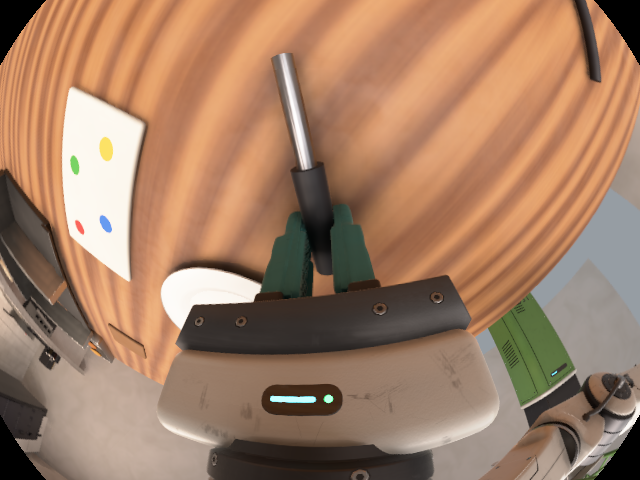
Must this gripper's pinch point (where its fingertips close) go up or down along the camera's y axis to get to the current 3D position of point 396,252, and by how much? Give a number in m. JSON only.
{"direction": "down", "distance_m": 0.021}

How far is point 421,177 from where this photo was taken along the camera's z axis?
5.45 inches

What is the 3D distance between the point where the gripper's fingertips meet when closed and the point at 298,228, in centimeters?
3.0

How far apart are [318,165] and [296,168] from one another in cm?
1.3

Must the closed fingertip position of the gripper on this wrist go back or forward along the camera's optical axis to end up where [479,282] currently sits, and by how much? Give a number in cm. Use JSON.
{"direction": "forward", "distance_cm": 4.6}

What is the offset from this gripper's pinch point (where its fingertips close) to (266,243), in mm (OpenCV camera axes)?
(-44, 13, 18)

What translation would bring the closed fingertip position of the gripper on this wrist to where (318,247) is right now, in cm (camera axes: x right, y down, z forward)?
(-0.2, 1.5, -1.3)

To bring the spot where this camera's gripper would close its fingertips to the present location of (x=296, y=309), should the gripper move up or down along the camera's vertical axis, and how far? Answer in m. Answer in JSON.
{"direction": "down", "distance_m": 0.032}

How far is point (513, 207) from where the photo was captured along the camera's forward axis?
0.147 m

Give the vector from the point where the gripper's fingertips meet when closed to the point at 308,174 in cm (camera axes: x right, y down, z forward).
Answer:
(-0.7, -2.4, -4.0)

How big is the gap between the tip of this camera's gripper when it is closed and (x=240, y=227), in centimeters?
6.4

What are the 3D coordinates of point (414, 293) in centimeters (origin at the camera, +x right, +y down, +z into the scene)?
(2.9, 1.6, 6.1)

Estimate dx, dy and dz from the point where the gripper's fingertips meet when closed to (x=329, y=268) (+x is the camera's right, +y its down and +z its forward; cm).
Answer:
(0.5, 3.0, -0.4)

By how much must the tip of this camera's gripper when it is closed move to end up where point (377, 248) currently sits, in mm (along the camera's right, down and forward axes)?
(45, 17, 20)

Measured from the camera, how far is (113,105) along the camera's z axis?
0.096 metres

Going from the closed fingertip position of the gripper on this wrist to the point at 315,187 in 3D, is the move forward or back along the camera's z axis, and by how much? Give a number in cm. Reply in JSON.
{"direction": "back", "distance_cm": 3.6}

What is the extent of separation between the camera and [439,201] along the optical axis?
5.83 inches

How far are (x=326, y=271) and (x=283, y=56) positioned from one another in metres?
0.134

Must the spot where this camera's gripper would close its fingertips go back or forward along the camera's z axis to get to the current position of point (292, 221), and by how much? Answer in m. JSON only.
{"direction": "back", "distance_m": 0.019}
